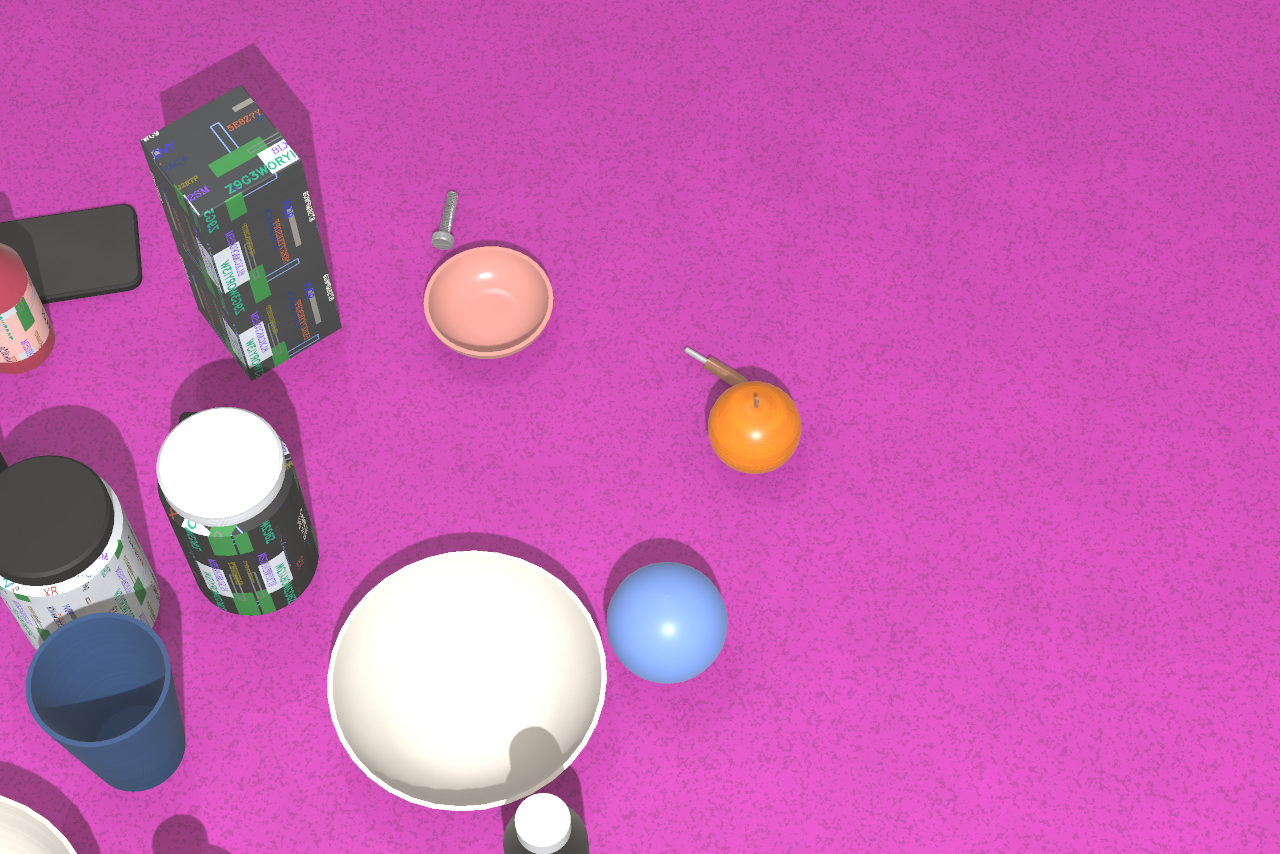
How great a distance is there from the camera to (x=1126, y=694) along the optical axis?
131.0 cm

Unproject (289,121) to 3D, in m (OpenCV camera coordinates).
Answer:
(-0.249, -0.217, 1.523)

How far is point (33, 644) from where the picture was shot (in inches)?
51.59

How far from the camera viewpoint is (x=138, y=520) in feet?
4.497

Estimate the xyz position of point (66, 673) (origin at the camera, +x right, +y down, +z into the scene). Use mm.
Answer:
(-333, 143, 1241)

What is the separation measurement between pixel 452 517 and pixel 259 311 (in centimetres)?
18.0

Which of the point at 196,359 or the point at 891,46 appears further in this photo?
the point at 891,46

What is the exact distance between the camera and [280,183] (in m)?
1.277

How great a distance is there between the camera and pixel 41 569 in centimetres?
120.7

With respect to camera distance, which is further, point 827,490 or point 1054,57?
point 1054,57

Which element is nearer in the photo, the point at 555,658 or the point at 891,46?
the point at 555,658

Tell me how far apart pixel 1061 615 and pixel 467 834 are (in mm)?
392

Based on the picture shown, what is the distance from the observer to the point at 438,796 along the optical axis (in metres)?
1.255

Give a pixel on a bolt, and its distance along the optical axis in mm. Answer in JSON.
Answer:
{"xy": [444, 234], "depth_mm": 1458}

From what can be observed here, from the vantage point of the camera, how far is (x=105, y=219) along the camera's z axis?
4.834ft

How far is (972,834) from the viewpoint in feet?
4.160

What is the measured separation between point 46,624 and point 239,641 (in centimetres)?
12.5

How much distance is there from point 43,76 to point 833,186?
57.4cm
